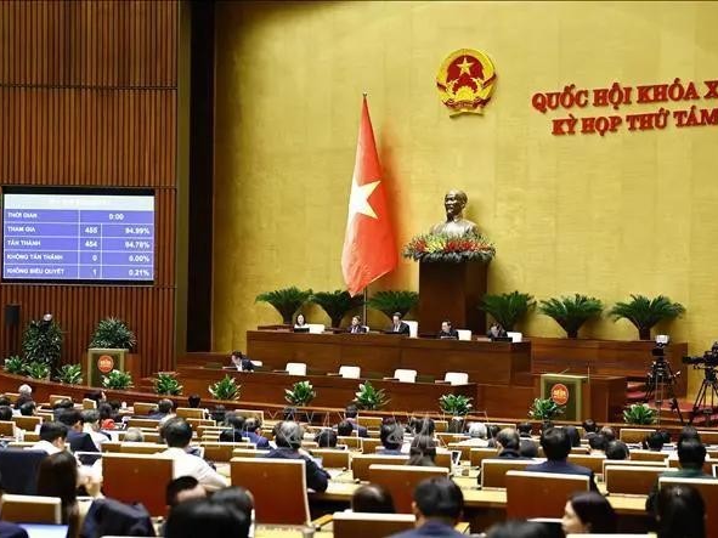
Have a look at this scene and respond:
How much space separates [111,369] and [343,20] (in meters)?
7.25

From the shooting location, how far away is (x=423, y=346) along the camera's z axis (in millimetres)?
16759

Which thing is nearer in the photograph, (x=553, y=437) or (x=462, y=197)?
(x=553, y=437)

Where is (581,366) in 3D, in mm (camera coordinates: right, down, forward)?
(3193, 1396, 17592)

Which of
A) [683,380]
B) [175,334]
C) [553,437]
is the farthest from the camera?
[175,334]

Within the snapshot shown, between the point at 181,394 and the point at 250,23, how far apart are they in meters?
7.84

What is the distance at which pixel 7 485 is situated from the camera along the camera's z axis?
256 inches

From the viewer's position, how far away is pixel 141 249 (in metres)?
20.0

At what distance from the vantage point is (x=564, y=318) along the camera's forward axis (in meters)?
18.1

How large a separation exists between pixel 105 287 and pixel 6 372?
222 centimetres

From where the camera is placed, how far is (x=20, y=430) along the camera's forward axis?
932 cm

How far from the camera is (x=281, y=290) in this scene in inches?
815

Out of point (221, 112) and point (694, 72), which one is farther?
point (221, 112)

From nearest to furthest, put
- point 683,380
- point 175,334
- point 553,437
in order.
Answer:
1. point 553,437
2. point 683,380
3. point 175,334

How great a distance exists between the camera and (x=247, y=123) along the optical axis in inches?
859

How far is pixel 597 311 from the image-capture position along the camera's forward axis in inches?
716

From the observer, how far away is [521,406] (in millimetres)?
15566

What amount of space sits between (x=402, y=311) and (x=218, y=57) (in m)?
6.24

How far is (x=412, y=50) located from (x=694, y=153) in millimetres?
5082

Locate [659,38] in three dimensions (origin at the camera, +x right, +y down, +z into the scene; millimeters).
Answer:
(4498, -3460, 18369)

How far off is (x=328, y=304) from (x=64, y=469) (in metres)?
15.1

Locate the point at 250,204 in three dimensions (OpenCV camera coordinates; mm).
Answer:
(-1925, -1146, 21749)

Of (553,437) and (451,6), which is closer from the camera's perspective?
(553,437)
